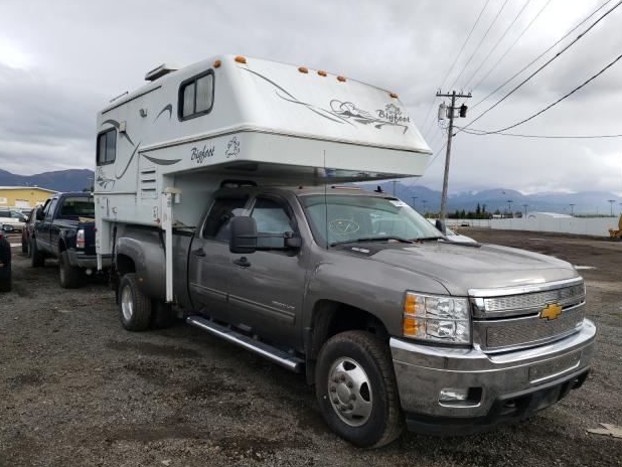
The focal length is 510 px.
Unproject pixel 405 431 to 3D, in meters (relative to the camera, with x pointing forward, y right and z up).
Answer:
(3.72, 0.69, -1.45)

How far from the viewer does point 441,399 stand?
3034mm

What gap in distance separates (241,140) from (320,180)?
203 centimetres

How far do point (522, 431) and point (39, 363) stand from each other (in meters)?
4.71

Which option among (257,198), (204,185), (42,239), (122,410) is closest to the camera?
(122,410)

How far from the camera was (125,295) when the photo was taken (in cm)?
681

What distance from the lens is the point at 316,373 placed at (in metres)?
3.81

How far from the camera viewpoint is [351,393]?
3.47 metres

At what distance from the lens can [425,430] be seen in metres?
3.12

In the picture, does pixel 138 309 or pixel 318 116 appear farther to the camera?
pixel 138 309

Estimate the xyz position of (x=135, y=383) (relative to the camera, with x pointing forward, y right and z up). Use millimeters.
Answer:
(4746, -1645, -1410)

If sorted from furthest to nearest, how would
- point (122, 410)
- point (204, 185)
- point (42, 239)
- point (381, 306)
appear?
point (42, 239), point (204, 185), point (122, 410), point (381, 306)

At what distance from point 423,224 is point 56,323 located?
531 cm

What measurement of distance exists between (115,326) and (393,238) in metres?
4.46

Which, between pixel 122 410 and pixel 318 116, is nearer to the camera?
pixel 122 410

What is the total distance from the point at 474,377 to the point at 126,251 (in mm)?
5162

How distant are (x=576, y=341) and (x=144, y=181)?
5.05 meters

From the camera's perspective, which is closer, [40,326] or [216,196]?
[216,196]

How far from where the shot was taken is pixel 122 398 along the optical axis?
4.39m

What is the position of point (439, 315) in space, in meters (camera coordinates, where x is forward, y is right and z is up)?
(3.07, 0.78, -0.50)

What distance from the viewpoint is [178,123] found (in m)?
5.69

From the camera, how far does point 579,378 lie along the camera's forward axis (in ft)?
11.9

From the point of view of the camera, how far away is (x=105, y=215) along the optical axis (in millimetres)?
7614
